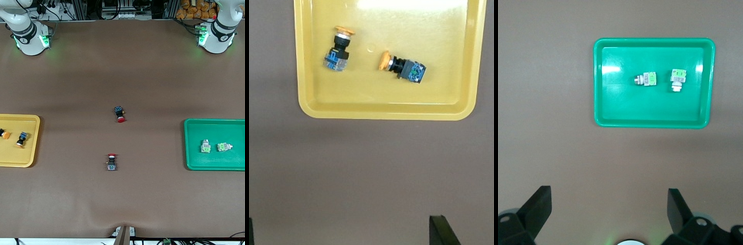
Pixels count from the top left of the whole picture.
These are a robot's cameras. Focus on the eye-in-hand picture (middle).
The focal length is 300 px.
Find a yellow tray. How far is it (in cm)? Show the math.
Location: (383, 100)
Opposite edges: (295, 45), (481, 45)
Size in the image = 481 - 295 = 186 px
Real size ~ 32.9 cm
Depth = focal length * real size / size in the image = 300 * 32.9 / 186 = 53.1 cm
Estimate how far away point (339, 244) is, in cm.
67.4
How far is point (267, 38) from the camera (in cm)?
56.4
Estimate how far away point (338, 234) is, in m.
0.668
